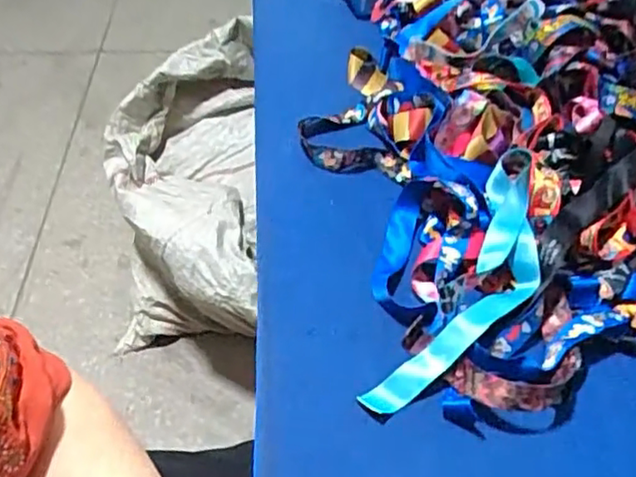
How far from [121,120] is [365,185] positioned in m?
0.747

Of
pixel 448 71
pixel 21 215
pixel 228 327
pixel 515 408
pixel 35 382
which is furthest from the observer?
pixel 21 215

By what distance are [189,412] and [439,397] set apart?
0.867m

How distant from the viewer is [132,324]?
121.6cm

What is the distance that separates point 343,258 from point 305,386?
0.361 feet

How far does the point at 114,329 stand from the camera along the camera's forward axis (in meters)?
1.233

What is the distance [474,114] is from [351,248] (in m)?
0.142

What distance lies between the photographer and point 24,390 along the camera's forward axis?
329 mm

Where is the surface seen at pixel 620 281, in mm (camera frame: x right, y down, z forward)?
(205, 30, 459)

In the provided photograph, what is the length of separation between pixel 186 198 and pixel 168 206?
3.6 centimetres

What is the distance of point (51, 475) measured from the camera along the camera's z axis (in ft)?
1.075

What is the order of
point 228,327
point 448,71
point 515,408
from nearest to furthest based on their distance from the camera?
1. point 515,408
2. point 448,71
3. point 228,327

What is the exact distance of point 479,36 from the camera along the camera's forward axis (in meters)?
0.592

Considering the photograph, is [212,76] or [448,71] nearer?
[448,71]

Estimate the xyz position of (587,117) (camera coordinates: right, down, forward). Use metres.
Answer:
(0.210, -0.095, 0.529)

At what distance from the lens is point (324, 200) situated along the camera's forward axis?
0.522 meters

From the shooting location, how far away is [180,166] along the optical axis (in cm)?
122.3

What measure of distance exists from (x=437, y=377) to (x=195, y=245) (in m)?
0.644

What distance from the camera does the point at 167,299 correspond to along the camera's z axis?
3.911 ft

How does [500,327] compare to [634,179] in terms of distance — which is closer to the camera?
[500,327]

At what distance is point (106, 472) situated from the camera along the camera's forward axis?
33.2cm

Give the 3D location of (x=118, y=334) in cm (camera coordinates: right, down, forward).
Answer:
(-40.0, 19.2, 122.7)

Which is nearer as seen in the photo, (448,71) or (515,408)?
(515,408)
